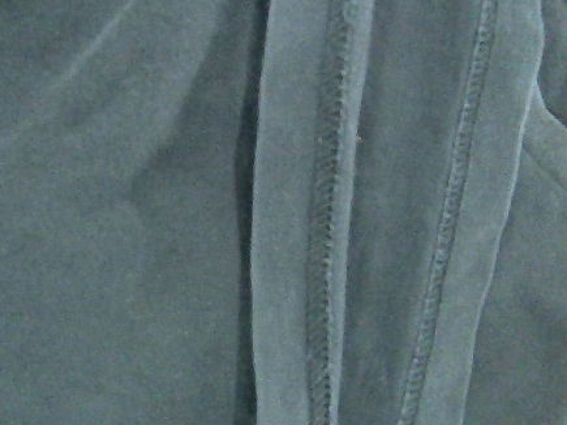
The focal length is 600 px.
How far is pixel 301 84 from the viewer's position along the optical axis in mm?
156

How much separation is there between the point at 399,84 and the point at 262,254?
0.06 meters

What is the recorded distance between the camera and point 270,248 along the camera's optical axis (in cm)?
15.9

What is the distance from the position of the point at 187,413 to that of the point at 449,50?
121mm

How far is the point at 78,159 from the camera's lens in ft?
0.47

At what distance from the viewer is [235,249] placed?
15.8 cm

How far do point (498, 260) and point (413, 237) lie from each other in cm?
2.8

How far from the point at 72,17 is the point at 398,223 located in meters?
0.10

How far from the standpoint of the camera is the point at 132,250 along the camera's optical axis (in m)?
0.15

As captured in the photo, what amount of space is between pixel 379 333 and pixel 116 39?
0.10 m

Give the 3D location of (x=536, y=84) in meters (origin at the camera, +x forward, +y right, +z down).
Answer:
(0.178, 0.073, -0.037)

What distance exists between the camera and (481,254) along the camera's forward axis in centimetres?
17.7

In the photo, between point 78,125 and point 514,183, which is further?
point 514,183

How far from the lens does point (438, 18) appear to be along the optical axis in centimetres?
16.9

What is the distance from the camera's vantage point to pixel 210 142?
0.15 meters

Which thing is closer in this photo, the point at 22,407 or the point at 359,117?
the point at 22,407

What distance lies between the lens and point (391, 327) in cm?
17.3

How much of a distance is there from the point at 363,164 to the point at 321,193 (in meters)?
0.02

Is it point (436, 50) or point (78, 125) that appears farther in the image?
point (436, 50)

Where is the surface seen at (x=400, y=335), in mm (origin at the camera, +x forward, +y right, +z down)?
(174, 33, 34)

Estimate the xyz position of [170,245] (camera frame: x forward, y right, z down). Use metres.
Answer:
(0.153, -0.029, 0.009)
